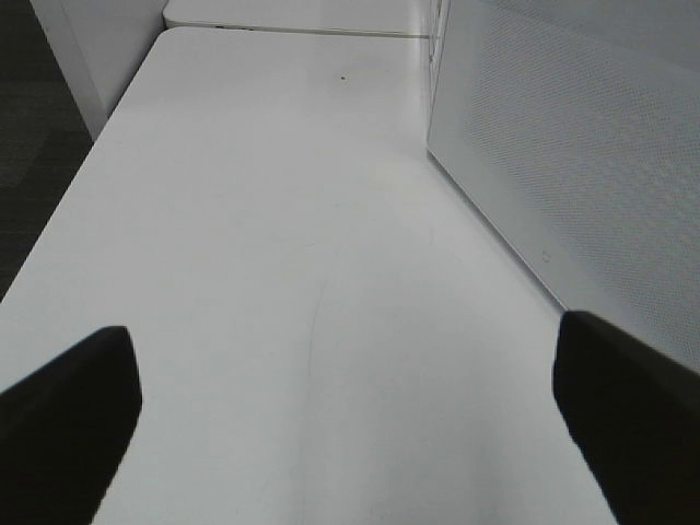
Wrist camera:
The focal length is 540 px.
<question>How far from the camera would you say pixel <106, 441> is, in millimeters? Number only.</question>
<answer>107</answer>
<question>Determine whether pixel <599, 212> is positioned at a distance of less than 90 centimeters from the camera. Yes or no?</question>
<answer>Yes</answer>
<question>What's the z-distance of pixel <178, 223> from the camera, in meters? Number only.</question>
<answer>0.486</answer>
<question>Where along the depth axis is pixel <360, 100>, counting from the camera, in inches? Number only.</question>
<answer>24.0</answer>
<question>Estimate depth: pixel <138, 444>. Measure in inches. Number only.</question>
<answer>14.1</answer>
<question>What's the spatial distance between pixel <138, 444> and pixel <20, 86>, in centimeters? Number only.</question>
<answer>193.2</answer>
